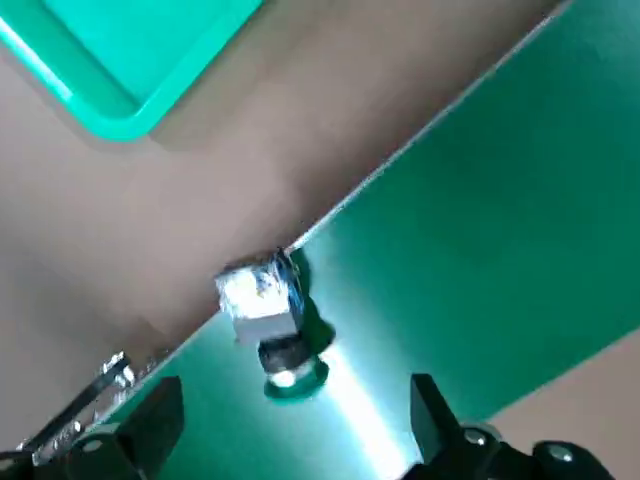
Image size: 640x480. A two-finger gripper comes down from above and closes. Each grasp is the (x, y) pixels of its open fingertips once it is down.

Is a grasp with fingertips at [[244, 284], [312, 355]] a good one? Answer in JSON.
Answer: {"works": false, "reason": "too_narrow"}

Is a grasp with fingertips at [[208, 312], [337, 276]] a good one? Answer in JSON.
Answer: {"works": true}

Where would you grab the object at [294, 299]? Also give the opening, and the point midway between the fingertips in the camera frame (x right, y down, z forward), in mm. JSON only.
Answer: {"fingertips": [[221, 331], [341, 323]], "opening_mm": 72, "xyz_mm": [-24, 49, 222]}

